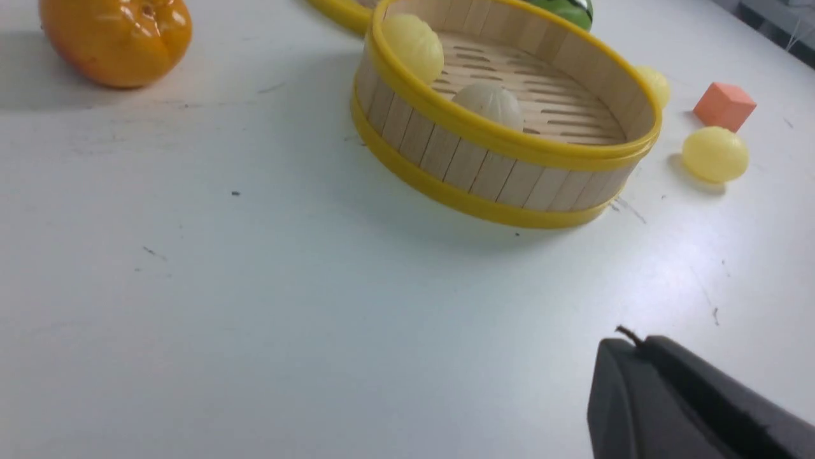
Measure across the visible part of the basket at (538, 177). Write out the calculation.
Physical size ≈ 19.6 cm
Edges: (363, 54), (636, 164)
Size in pixels = √((636 − 363)² + (164 − 54)²) = 294 px
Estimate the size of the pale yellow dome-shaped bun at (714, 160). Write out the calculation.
Physical size ≈ 4.7 cm
Edges: (709, 181), (722, 128)
Size in pixels = √((722 − 709)² + (181 − 128)²) = 55 px
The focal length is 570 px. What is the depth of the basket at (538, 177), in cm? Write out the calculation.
Distance = focal length × physical size ÷ size in pixels = 570 × 19.6 ÷ 294 = 38.0 cm
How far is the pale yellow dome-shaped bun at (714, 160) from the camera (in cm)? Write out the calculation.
Distance = focal length × physical size ÷ size in pixels = 570 × 4.7 ÷ 55 = 48.7 cm
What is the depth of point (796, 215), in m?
0.51
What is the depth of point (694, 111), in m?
0.60
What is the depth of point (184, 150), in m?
0.35
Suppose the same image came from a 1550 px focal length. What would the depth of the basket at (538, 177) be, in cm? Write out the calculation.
Distance = focal length × physical size ÷ size in pixels = 1550 × 19.6 ÷ 294 = 103.3 cm
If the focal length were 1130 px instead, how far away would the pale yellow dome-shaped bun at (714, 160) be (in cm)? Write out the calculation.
Distance = focal length × physical size ÷ size in pixels = 1130 × 4.7 ÷ 55 = 96.6 cm
